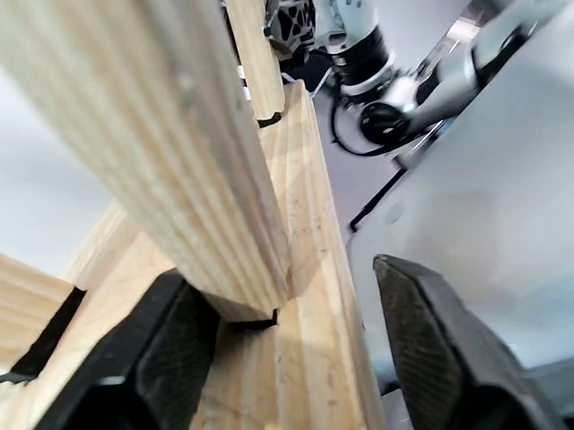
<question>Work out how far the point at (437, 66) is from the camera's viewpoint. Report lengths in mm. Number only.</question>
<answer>304</answer>
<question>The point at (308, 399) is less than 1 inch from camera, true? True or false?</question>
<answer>False.</answer>
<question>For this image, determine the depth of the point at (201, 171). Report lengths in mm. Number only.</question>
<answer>48</answer>
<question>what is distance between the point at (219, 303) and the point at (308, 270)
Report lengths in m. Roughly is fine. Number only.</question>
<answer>0.03</answer>
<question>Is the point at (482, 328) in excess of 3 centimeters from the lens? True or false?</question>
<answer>True.</answer>
